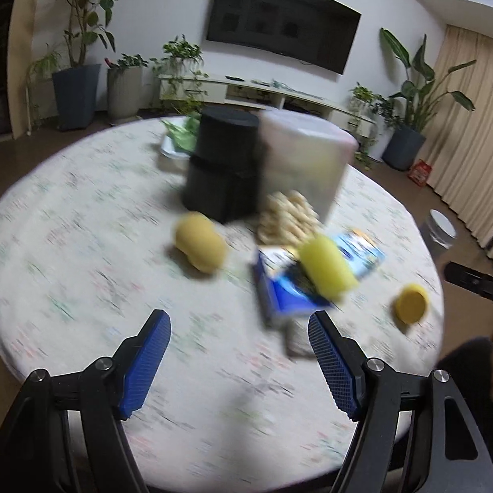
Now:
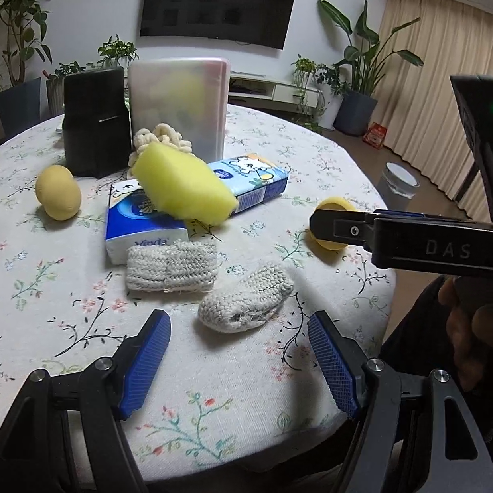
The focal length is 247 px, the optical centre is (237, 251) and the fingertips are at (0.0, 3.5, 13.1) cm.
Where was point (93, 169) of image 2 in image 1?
[218, 214]
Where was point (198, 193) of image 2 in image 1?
[349, 286]
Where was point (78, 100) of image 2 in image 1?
[214, 147]
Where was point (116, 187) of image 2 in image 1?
[265, 253]
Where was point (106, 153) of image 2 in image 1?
[234, 203]
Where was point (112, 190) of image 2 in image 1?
[262, 255]
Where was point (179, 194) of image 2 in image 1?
[337, 285]
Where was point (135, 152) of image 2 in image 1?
[270, 215]
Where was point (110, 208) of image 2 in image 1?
[272, 280]
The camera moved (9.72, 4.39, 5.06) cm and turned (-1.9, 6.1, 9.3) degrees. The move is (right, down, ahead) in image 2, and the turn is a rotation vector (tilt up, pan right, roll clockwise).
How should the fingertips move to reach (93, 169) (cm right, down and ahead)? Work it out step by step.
Same point in image 1: (218, 214)
Lens distortion: too large to triangulate
Depth by eye: about 21.9 cm
Right of the camera: about -15.3 cm
Down from the camera: about -8.7 cm
From the fingertips = (right, down, depth) - fingertips = (-15.3, -8.7, 21.9) - (0.0, 3.5, 13.1) = (-15.3, -12.2, 8.8) cm
Between the fingers? no
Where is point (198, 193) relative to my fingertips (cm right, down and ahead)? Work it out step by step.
Same point in image 1: (349, 286)
Lens distortion: too large to triangulate
Depth by eye: about 14.5 cm
Right of the camera = (x - centre x) * depth / focal length = (198 - 237) * 14.5 / 247 = -2.3 cm
Down from the camera = (y - centre y) * depth / focal length = (193 - 251) * 14.5 / 247 = -3.4 cm
From the fingertips = (right, down, depth) - fingertips = (-2.3, -3.4, 14.5) - (0.0, 3.5, 13.1) = (-2.3, -6.9, 1.4) cm
Between the fingers? no
